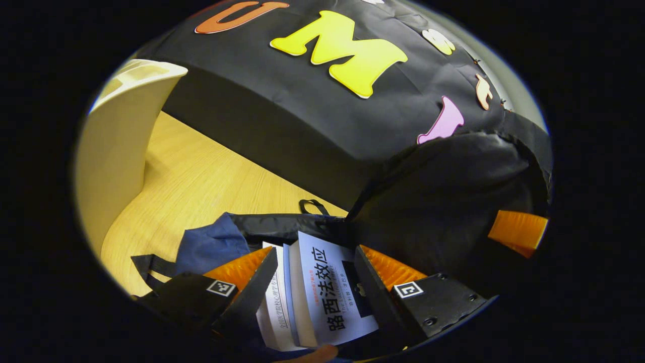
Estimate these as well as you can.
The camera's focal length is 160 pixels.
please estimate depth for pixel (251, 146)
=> 41.5 centimetres.
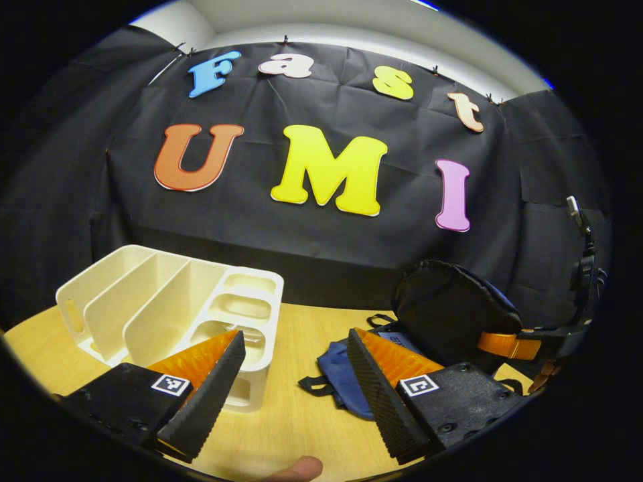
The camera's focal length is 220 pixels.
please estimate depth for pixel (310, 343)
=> 42.9 centimetres.
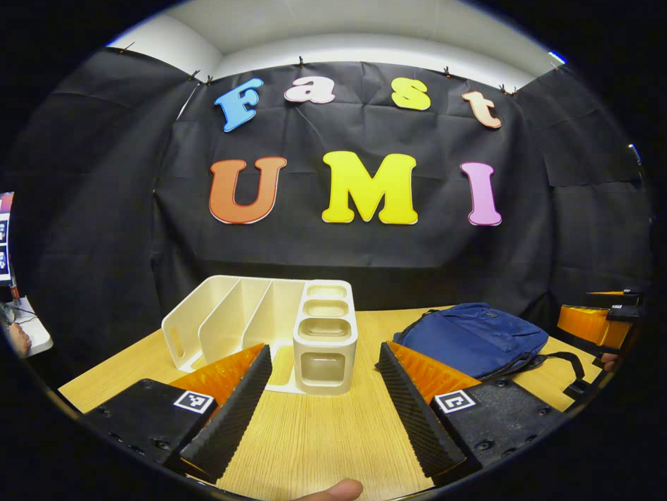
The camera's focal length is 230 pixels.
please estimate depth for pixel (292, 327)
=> 50.5 centimetres.
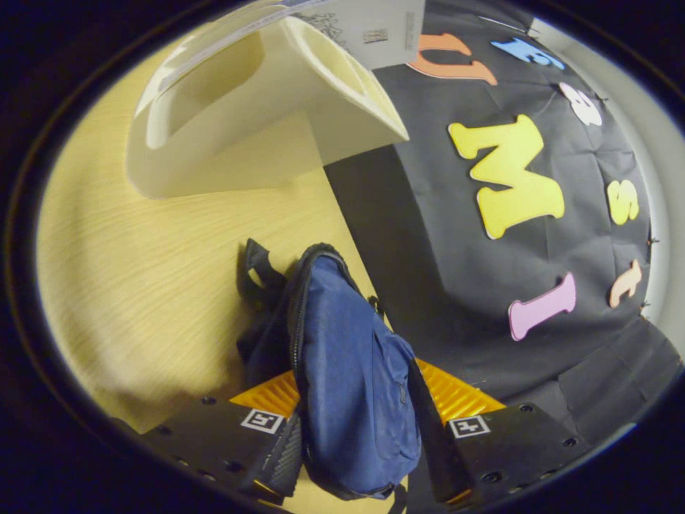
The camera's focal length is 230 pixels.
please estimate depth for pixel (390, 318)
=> 65.4 centimetres.
